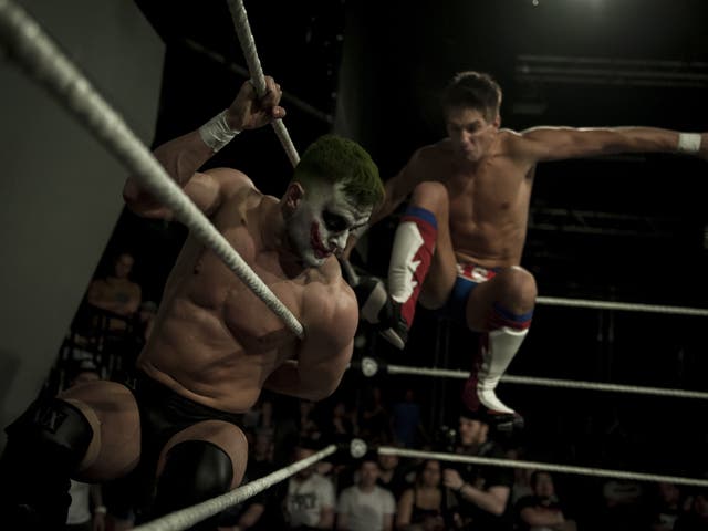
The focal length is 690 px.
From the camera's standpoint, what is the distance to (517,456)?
4.71 metres

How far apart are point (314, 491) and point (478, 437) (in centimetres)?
100

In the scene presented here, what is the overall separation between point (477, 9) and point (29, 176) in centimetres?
354

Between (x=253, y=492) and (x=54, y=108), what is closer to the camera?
(x=253, y=492)

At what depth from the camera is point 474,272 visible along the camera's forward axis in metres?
2.17

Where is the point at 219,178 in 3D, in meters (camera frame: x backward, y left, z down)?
(-1.46, 0.29, -0.18)

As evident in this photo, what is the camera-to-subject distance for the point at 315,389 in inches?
62.8

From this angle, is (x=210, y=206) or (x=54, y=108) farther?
(x=54, y=108)

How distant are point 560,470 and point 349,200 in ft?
4.50

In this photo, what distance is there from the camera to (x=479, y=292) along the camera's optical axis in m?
2.11

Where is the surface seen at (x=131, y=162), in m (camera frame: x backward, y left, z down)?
(-0.59, 0.19, -0.09)

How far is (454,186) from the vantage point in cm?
214

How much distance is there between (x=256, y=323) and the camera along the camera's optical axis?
1420 mm

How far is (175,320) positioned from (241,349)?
0.15 m

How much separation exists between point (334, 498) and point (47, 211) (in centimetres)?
245

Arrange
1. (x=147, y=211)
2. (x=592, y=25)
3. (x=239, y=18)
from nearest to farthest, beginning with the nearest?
(x=239, y=18)
(x=147, y=211)
(x=592, y=25)

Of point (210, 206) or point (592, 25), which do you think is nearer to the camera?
point (210, 206)

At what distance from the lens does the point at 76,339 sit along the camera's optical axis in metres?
3.60

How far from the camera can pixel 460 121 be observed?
2021 millimetres

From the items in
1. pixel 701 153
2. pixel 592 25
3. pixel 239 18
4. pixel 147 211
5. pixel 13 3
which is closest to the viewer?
pixel 13 3

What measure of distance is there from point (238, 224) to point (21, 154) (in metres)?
1.06

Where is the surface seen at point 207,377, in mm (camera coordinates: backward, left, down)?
(-1403, 299, 229)

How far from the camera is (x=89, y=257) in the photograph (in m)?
2.76
